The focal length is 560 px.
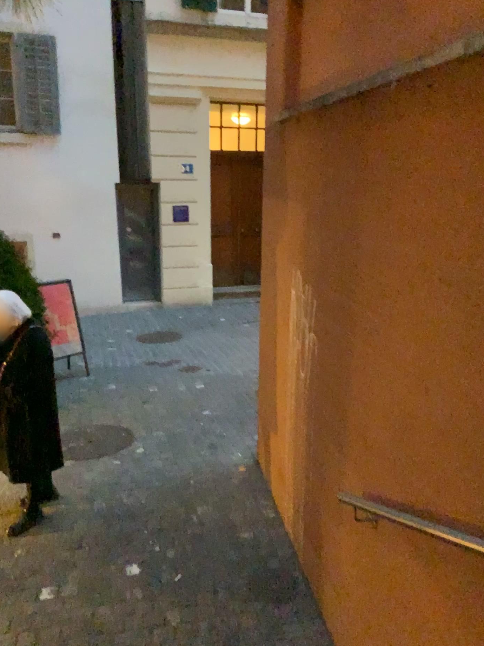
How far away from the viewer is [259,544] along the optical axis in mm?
3405

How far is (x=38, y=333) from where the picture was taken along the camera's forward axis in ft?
11.6

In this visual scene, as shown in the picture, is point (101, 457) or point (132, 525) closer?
point (132, 525)

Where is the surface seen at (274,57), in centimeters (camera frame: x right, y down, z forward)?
(21, -169, 355)

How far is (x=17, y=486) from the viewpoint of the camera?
3.91 metres

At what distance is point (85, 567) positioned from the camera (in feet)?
10.5

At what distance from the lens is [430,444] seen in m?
1.69

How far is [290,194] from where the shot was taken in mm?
3180

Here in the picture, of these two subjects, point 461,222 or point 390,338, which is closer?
point 461,222

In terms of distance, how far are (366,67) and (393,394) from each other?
1318 mm

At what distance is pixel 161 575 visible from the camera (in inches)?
123

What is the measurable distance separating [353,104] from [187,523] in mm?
2686

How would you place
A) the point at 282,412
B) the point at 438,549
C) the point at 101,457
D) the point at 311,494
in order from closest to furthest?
the point at 438,549
the point at 311,494
the point at 282,412
the point at 101,457

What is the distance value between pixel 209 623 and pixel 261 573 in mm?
454

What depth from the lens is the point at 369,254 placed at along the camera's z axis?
2099 millimetres

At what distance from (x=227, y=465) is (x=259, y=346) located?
1.01 meters

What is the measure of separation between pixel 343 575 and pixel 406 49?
7.08 ft

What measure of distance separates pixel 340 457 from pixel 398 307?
34.6 inches

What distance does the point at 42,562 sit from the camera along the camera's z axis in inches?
127

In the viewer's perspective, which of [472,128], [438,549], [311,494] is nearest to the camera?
[472,128]

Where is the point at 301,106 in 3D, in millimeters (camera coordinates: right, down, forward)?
(304, -1108, 2873)

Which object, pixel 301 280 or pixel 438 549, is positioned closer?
pixel 438 549

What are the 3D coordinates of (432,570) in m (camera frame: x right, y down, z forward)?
(0.58, 0.75, 1.69)
